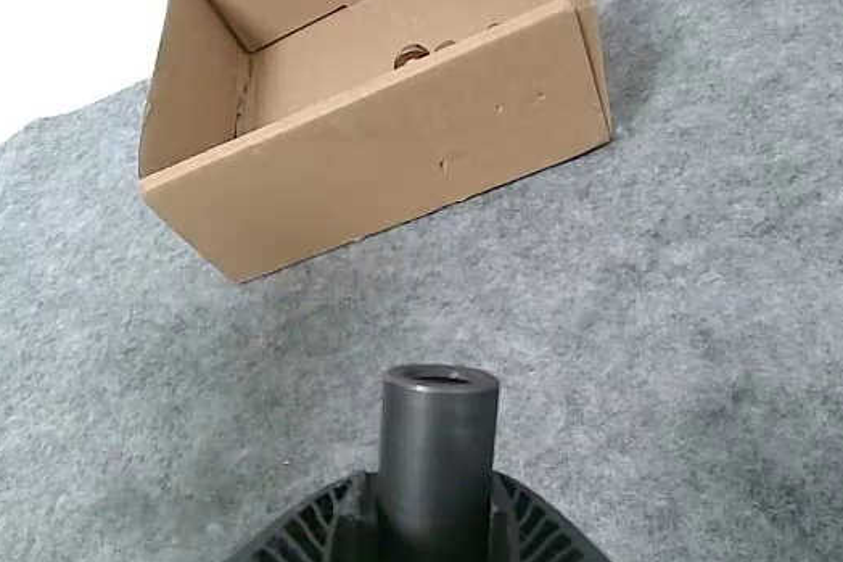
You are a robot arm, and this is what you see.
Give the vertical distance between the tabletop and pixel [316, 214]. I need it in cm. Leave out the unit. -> 2.3
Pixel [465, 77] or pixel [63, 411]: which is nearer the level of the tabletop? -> pixel [63, 411]
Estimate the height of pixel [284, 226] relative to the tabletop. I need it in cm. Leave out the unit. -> 2.4
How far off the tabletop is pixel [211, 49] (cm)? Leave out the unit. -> 3.1
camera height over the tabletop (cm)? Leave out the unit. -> 22.4
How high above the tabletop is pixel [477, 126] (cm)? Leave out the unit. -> 3.7
